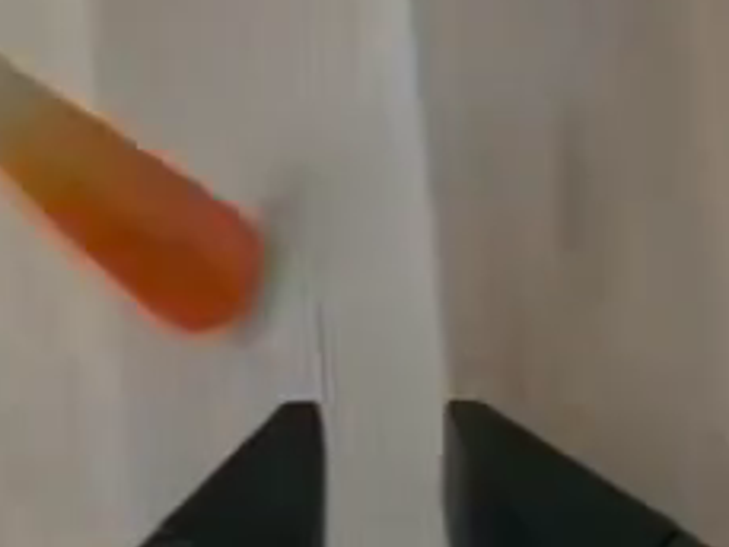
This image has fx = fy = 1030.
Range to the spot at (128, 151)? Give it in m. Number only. 0.125
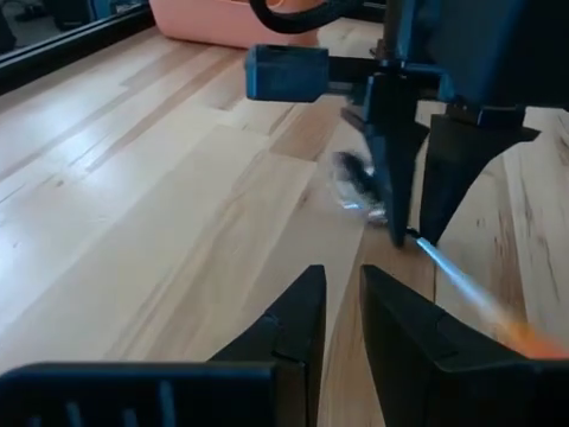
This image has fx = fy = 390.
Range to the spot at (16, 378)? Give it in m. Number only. 0.036
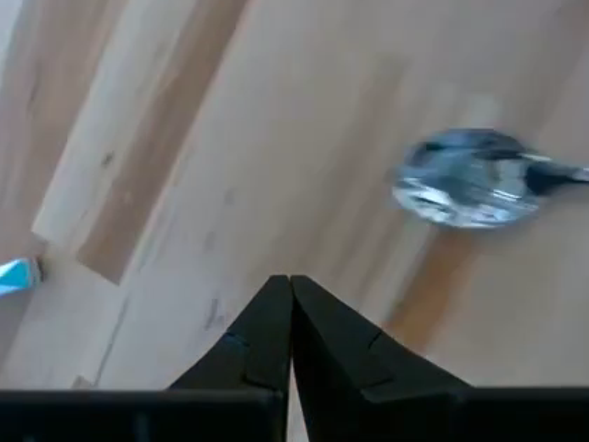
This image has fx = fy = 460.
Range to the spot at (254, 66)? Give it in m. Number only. 0.149
